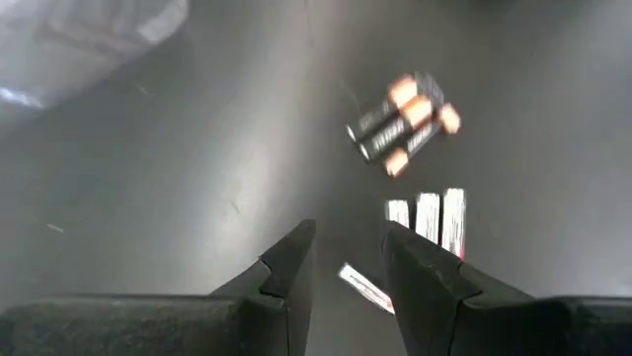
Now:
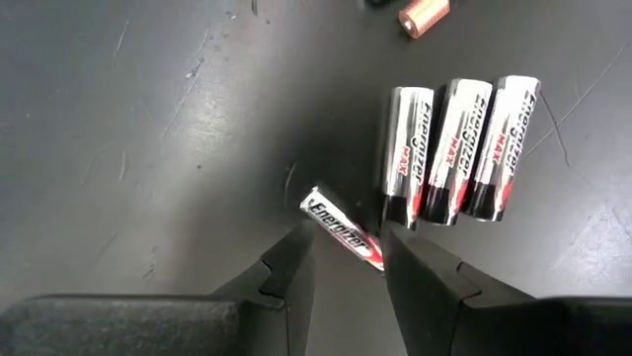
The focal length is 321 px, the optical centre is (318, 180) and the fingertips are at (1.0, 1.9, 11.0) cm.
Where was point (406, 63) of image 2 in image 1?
[391, 190]
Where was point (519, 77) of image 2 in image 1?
[454, 189]
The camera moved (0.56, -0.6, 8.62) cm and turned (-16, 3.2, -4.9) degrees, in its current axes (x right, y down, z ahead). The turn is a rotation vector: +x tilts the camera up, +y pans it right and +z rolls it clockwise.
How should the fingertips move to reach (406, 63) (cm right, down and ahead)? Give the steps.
In image 1: (391, 190)
Lens distortion: small
Without the rotation = (391, 190) rotated by (16, -3.2, 4.9) degrees = (377, 105)
Parallax in y = 105 - 63 = 42 px
Pixels from centre = 105 - 180 = -75 px
Depth = (focal length · move down - pixels from centre · move ahead) / parallax = (321 · (-0.6) - (-75) · 8.62) / 42 = (-192.6 - (-646.5)) / 42 = 453.9 / 42 = 10.8 cm
Right of the camera = (x - centre x) · depth / focal length = (406 - 318) · 10.8 / 321 = 3.0 cm
Down from the camera = (y - centre y) · depth / focal length = (63 - 180) · 10.8 / 321 = -3.9 cm
Offset = (right, down, depth) - fingertips = (3.0, -3.9, 10.8) - (1.0, 1.9, 11.0) = (2.0, -5.8, -0.2) cm
Is that point where the fingertips would close? no
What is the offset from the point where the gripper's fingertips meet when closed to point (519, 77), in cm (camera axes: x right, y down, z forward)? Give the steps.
In image 1: (454, 189)
Lens distortion: small
Without the rotation = (454, 189) rotated by (16, -3.2, 4.9) degrees = (439, 110)
Parallax in x = 439 - 519 = -80 px
Pixels from centre = 439 - 318 = 121 px
Depth = (focal length · move right - pixels from centre · move ahead) / parallax = (321 · 0.56 - 121 · 8.62) / (-80) = (179.76 - 1043.02) / (-80) = -863.26 / (-80) = 10.8 cm
Right of the camera = (x - centre x) · depth / focal length = (519 - 318) · 10.8 / 321 = 6.8 cm
Down from the camera = (y - centre y) · depth / focal length = (77 - 180) · 10.8 / 321 = -3.5 cm
Offset = (right, down, depth) - fingertips = (6.8, -3.5, 10.8) - (1.0, 1.9, 11.0) = (5.8, -5.4, -0.2) cm
Is that point where the fingertips would close? no
